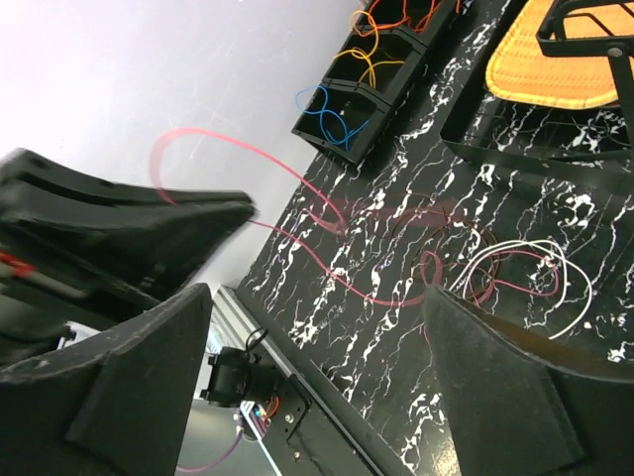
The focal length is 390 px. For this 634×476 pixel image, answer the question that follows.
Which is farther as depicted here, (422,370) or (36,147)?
(36,147)

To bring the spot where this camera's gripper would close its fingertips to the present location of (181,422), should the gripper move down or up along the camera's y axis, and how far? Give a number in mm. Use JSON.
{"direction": "down", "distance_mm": 35}

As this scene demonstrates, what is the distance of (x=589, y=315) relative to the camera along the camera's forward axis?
407 millimetres

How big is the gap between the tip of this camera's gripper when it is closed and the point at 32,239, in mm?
125

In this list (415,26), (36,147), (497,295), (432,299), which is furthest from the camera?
(415,26)

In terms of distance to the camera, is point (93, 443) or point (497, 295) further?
point (497, 295)

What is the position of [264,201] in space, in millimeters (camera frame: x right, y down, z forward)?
(-132, -94, 901)

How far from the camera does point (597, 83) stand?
0.434 metres

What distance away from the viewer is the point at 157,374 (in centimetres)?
9.9

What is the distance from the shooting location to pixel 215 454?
721 mm

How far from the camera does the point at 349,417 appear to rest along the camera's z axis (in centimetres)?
56.2

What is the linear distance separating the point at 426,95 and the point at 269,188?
396 millimetres

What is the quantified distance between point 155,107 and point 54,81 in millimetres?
153

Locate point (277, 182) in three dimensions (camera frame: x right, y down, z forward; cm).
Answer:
(-10.0, -13.7, 90.2)

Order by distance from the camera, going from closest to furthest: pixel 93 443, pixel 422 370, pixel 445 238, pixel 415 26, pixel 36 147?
pixel 93 443
pixel 422 370
pixel 445 238
pixel 36 147
pixel 415 26

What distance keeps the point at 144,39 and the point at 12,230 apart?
62.5 centimetres

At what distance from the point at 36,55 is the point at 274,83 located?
409 mm

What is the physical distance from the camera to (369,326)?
1.948ft

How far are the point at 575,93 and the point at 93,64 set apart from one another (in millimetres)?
704

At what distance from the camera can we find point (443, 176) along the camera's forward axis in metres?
0.602

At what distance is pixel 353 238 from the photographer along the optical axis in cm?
68.5

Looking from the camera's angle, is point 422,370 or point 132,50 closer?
point 422,370

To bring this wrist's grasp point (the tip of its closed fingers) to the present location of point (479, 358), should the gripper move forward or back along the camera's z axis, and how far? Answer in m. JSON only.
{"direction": "back", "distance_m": 0.052}

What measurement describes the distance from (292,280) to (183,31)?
492 millimetres

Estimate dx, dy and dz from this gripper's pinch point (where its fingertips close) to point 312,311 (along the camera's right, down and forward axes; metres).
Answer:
(-0.013, 0.104, 0.540)

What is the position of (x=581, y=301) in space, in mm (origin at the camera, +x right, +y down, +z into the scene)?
(283, 65, 417)

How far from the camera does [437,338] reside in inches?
5.21
